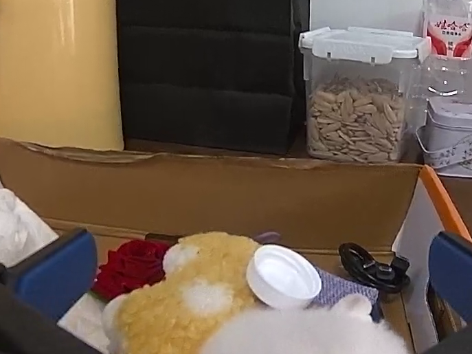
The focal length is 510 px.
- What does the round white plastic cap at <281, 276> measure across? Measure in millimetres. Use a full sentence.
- A gripper closing on the round white plastic cap at <281, 276> needs an opening of about 29 millimetres.
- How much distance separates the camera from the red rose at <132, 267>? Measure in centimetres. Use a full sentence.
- The red rose at <132, 267> has a depth from the camera of 25.9 centimetres.
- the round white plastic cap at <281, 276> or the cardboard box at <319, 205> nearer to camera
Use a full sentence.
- Of the round white plastic cap at <281, 276> and the cardboard box at <319, 205>, the one in front from the camera's view is the round white plastic cap.
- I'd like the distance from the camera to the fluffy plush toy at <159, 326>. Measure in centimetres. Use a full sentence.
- The depth of the fluffy plush toy at <159, 326> is 17.3 centimetres.
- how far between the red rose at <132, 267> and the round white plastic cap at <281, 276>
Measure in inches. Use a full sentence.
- The distance of the red rose at <132, 267> from the round white plastic cap at <281, 276> is about 4.0 inches.
